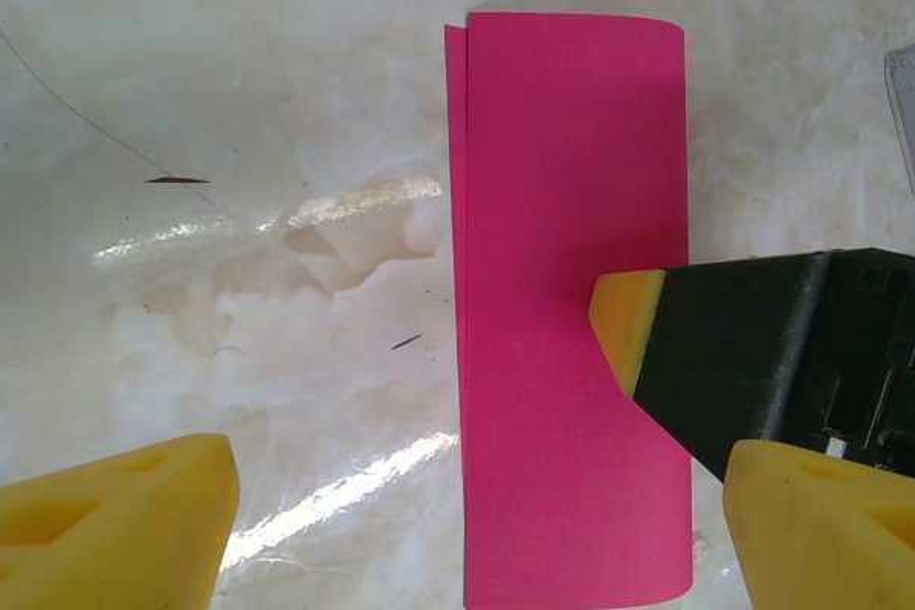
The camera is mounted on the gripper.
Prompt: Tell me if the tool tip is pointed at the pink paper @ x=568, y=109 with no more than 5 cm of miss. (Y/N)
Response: Y

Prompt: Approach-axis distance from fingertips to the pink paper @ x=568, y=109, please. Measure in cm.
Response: 14.1

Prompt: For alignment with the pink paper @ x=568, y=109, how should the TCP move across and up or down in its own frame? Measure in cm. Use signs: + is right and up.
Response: 3.0, 2.2

